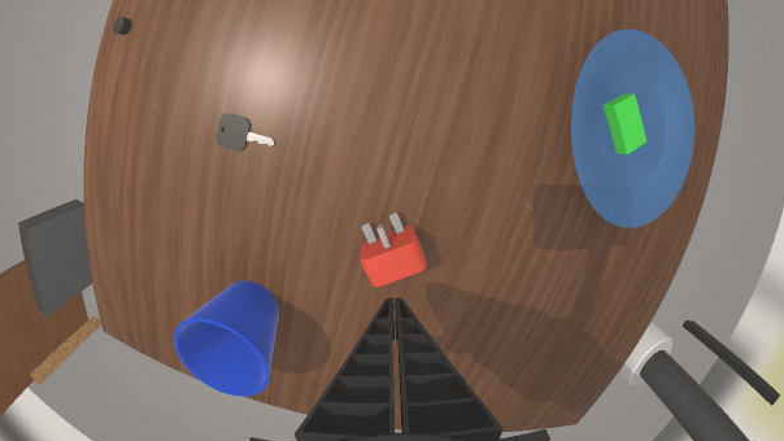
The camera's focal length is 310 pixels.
### Where does point (x=303, y=327) sit laterally compared with the fingertips? Answer in a sentence.
Seen from the wrist camera, point (x=303, y=327) is offset from the fingertips by 0.082 m left.

### What's the distance to the cup seen at (x=225, y=349) from the camera position? Answer in a sentence.
From where the picture was taken, the cup seen at (x=225, y=349) is about 0.224 m away.

### Distance from the jaw tips to the plate seen at (x=665, y=122) along the approach axis? Answer in a sentence.
Moving straight along its axis, the tool tip reaches the level of the plate seen at (x=665, y=122) after 0.068 m.

### tool tip to the cap seen at (x=122, y=25), distance please
Answer in a sentence.
The gap from the gripper tips to the cap seen at (x=122, y=25) is around 0.325 m.

